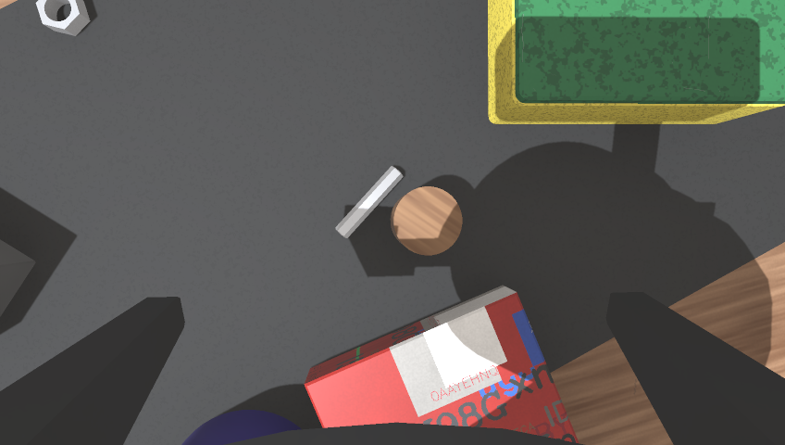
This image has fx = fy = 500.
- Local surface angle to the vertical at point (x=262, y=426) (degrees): 1 degree
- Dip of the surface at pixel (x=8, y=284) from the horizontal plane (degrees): 90 degrees
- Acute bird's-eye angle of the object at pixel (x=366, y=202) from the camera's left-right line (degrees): 48 degrees
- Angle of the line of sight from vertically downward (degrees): 3 degrees
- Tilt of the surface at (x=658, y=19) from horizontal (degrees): 0 degrees
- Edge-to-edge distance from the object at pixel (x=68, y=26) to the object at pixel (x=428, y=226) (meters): 0.126 meters
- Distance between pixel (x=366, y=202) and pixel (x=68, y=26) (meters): 0.118 meters
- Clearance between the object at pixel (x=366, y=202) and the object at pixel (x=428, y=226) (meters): 0.004 meters
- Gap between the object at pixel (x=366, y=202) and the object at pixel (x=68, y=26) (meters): 0.113 meters
